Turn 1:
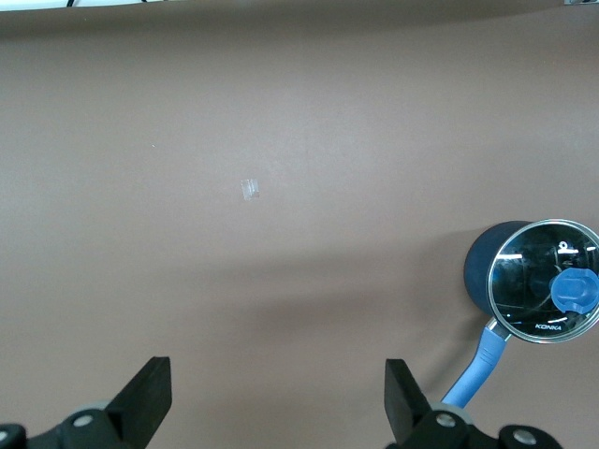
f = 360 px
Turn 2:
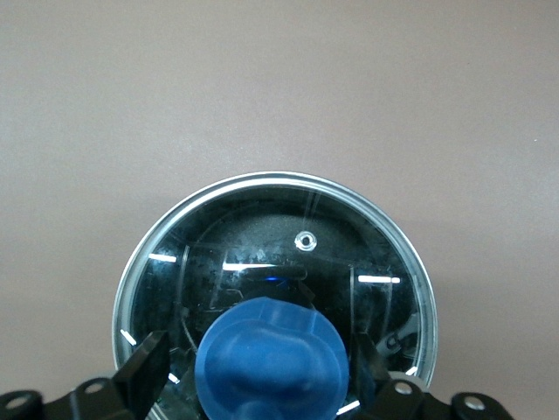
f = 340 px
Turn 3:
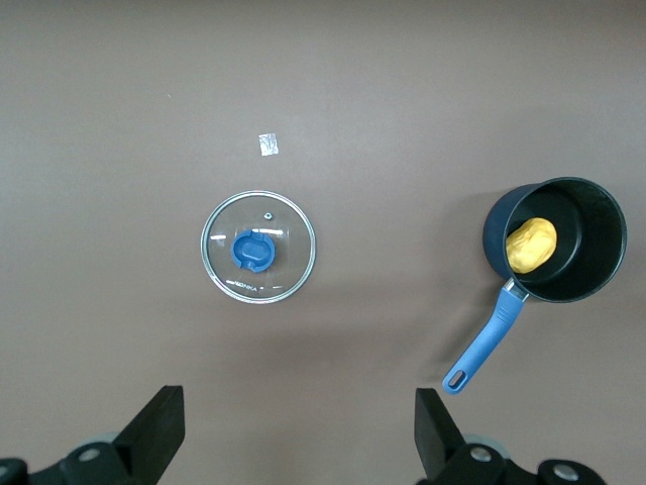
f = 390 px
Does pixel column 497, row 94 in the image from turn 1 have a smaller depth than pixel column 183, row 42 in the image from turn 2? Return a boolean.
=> false
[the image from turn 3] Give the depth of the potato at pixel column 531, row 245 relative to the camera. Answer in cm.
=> roughly 55.3 cm
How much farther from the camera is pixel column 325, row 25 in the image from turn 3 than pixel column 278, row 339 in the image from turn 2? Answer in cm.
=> 42.4 cm
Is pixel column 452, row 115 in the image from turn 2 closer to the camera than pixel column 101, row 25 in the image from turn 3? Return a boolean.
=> true
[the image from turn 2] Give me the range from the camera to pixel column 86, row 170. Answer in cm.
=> roughly 26.4 cm
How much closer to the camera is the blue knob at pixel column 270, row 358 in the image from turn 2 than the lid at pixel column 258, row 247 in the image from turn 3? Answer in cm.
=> 40.6 cm
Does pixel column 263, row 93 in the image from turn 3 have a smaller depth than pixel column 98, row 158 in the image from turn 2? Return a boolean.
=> false
